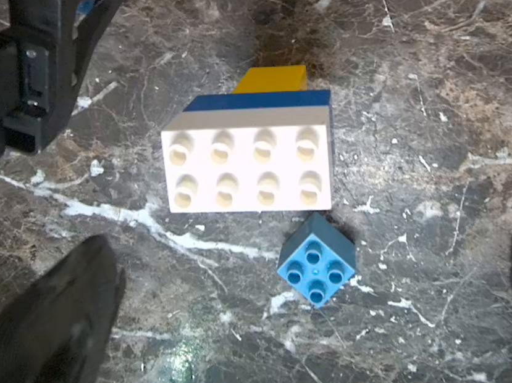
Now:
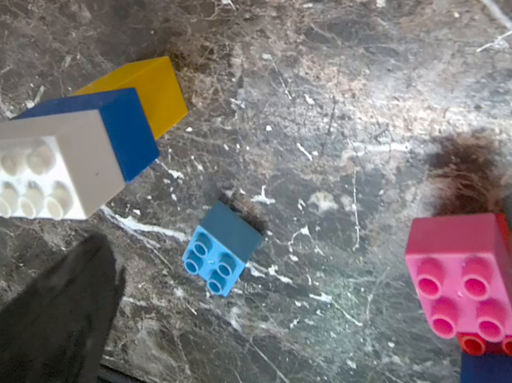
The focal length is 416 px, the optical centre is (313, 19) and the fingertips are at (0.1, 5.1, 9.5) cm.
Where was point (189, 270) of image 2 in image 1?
[288, 282]
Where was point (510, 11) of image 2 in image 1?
out of view
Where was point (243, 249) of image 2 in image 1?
[346, 257]
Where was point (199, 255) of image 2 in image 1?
[306, 264]
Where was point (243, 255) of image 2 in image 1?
[349, 262]
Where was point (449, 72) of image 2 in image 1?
out of view
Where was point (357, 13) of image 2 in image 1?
[507, 49]
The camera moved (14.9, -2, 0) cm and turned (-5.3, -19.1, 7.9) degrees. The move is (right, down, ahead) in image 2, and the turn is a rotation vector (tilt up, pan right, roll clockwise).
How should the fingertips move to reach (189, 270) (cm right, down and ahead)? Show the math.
Match in image 1: (288, 282)
Lens distortion: small
Without the rotation = (288, 282) rotated by (5.3, 19.1, -7.9) degrees = (461, 234)
Disparity in x = 461 - 189 = 272 px
Pixels from centre = 461 - 313 = 148 px
Depth = (focal length × move right - pixels from centre × move ahead) / disparity = (416 × 14.9 - 148 × 0) / 272 = (6198.4 - 0) / 272 = 6198.4 / 272 = 22.8 cm
Right of the camera ≈ -6.8 cm
Down from the camera ≈ 12.9 cm
Offset = (right, down, depth) - fingertips = (-6.8, 12.9, 22.8) - (0.1, 5.1, 9.5) = (-6.9, 7.8, 13.3) cm
Between the fingers? no
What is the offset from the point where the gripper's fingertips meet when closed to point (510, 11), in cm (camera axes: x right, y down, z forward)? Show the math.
Match in image 1: out of view, so can't triangulate
Depth by eye ≈ 15.1 cm
Right of the camera = (x - centre x) × depth / focal length = (510 - 313) × 15.1 / 416 = 7.2 cm
Down from the camera = (y - centre y) × depth / focal length = (11 - 19) × 15.1 / 416 = -0.3 cm
Offset = (right, down, depth) - fingertips = (7.2, -0.3, 15.1) - (0.1, 5.1, 9.5) = (7.1, -5.4, 5.6) cm
Between the fingers? no
